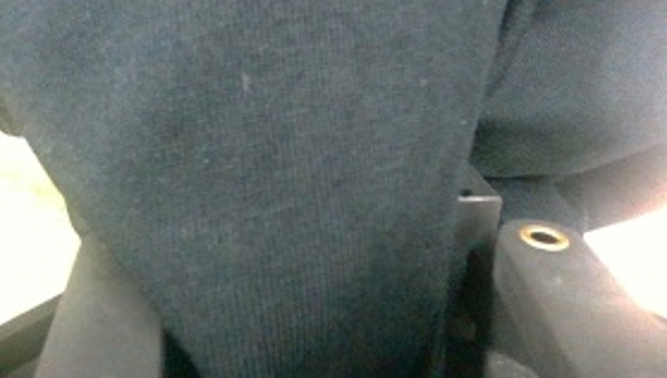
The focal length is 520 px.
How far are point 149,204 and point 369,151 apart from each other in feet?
0.092

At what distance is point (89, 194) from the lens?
0.210 ft

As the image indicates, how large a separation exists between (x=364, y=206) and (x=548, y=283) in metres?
0.027

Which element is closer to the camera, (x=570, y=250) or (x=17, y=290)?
(x=570, y=250)

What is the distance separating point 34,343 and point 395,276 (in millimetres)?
52

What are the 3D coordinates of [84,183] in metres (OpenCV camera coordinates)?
(-0.032, -0.001, 0.064)

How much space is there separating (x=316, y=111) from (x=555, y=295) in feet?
0.128

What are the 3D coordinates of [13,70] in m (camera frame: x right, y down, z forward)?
(-0.042, -0.016, 0.064)

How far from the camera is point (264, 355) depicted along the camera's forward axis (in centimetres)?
6.5

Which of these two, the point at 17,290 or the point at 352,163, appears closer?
the point at 352,163

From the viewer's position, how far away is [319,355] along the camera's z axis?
6.8 cm

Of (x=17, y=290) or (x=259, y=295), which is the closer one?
(x=259, y=295)

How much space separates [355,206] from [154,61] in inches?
1.18

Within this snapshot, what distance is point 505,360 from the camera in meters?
0.077

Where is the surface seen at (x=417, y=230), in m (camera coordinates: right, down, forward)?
(0.011, 0.006, 0.071)

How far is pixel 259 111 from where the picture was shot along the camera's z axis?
0.061 m

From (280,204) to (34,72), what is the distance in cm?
3.6

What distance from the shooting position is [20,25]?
62mm

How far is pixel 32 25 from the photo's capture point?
0.062m

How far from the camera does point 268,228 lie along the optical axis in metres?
0.063

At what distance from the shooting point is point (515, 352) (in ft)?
0.246
